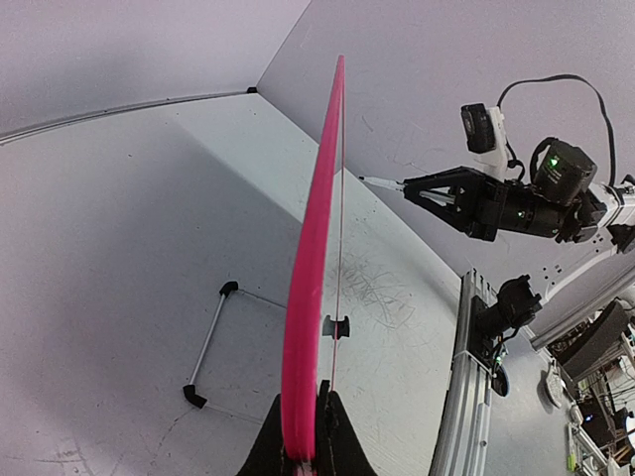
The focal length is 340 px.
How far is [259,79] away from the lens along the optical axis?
33.03 inches

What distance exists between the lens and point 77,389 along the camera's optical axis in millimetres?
222

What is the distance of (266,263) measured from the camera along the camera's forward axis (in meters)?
0.46

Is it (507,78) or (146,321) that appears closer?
(146,321)

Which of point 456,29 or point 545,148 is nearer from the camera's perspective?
point 545,148

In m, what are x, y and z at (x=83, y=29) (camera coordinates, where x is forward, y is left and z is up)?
(0.336, 0.312, 0.281)

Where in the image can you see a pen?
[382,181]

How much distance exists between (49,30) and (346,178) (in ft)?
2.16

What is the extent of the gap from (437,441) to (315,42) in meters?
0.86

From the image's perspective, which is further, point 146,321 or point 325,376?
point 325,376

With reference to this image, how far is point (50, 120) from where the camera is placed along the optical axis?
395 mm

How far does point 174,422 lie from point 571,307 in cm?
94.8

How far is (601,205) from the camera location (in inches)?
12.82

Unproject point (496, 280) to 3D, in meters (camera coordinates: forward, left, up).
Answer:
(0.782, -0.488, -0.125)

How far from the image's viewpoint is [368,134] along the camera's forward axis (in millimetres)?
783

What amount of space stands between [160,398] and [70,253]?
17.7 cm

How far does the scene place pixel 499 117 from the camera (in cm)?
31.4

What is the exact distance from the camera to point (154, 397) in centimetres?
26.0
